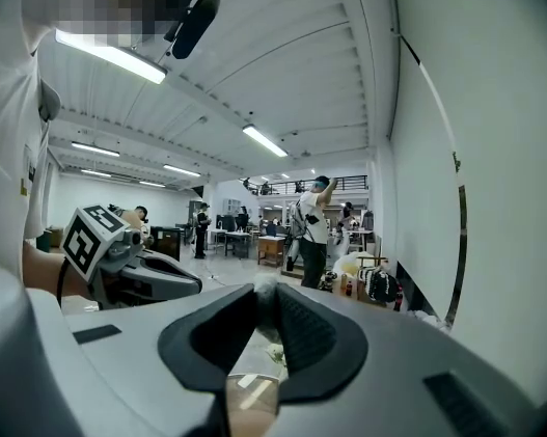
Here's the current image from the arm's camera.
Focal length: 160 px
Q1. As seen in the photo, which lies farther from the camera: the surface at (212, 133) or the surface at (329, 123)?
A1. The surface at (212, 133).

Q2. As seen in the photo, which lies farther from the camera: the surface at (151, 284) or the surface at (138, 189)?
A2. The surface at (138, 189).

Q3. As seen in the photo, which lies farther from the camera: the surface at (339, 249) or the surface at (244, 278)?
A3. The surface at (339, 249).

Q4. At what distance from the camera does the surface at (126, 181) appear?
A4. Approx. 388 cm.

